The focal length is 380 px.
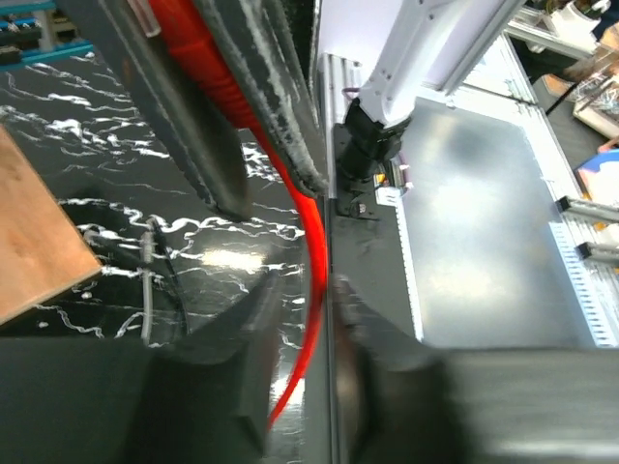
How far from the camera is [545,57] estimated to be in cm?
133.5

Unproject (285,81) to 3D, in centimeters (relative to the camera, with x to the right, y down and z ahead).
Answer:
(-0.5, -3.0, 7.3)

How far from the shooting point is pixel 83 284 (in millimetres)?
430

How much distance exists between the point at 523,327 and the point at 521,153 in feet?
1.43

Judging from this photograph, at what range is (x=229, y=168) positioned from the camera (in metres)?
0.09

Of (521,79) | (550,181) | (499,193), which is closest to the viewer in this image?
(499,193)

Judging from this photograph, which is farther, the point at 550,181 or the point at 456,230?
the point at 550,181

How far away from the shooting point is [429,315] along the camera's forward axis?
1.805 feet

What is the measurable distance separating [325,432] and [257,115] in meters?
0.44

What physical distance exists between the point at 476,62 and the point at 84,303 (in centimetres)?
82.8

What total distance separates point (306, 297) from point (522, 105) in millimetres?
811

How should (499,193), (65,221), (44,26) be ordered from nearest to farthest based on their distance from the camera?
1. (44,26)
2. (65,221)
3. (499,193)

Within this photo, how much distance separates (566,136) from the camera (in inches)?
101.01

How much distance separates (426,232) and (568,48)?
1.06 meters

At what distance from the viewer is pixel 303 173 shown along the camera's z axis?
0.08 m

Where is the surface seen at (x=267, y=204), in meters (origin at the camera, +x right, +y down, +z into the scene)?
(-0.065, -0.046, 0.564)

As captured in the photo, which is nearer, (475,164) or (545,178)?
(475,164)

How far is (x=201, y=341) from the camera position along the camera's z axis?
0.264ft

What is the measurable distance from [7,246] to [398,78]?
484 mm

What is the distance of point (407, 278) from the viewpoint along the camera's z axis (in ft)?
1.87

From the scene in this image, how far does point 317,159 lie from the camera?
8.2cm

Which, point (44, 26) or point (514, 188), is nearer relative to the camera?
point (44, 26)

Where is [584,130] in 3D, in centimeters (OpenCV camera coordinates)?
(197.8, -75.6, 269.3)
